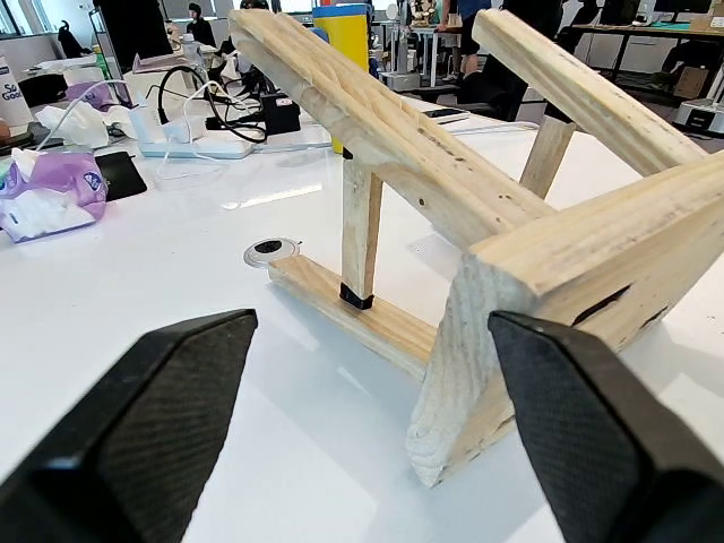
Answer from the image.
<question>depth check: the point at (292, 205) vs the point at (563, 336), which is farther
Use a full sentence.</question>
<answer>Comparing the point at (563, 336) and the point at (292, 205), the more distant object is the point at (292, 205).</answer>
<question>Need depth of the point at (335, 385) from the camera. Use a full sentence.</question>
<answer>The estimated depth of the point at (335, 385) from the camera is 23.2 centimetres.</answer>
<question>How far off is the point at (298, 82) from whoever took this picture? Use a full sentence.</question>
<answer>Relative to the camera, the point at (298, 82) sits at a depth of 17.2 centimetres.</answer>
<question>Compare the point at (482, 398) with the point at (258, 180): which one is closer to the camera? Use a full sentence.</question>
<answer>Of the point at (482, 398) and the point at (258, 180), the lower depth value goes to the point at (482, 398).</answer>
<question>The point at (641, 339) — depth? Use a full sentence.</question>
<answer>The camera sees the point at (641, 339) at a depth of 26.1 centimetres.</answer>
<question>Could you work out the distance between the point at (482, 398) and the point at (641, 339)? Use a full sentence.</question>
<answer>Taking depth into account, the point at (482, 398) and the point at (641, 339) are 22.3 centimetres apart.</answer>
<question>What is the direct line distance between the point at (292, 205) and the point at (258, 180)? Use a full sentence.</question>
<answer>A straight line from the point at (292, 205) to the point at (258, 180) would be 12.5 centimetres long.</answer>
